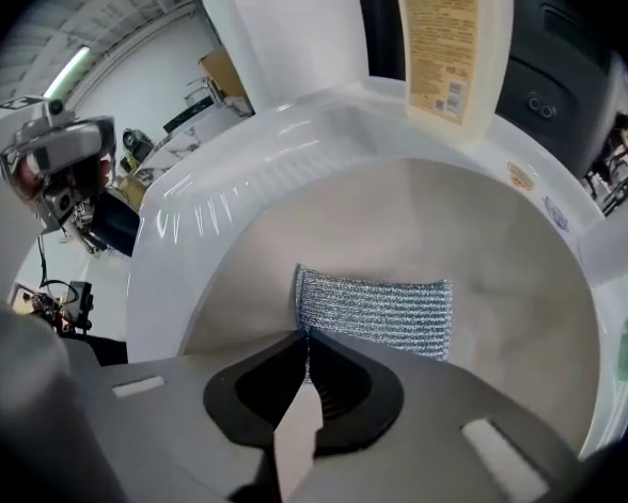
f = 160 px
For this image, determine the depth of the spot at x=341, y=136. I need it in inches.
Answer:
8.9 inches.
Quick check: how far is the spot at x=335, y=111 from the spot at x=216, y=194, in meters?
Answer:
0.223 meters.
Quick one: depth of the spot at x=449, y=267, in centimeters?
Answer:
13.6 centimeters.
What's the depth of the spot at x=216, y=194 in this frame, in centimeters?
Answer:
19.4 centimeters.
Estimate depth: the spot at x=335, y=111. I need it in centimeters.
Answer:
20.6 centimeters.
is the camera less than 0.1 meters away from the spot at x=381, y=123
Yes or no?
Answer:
No.
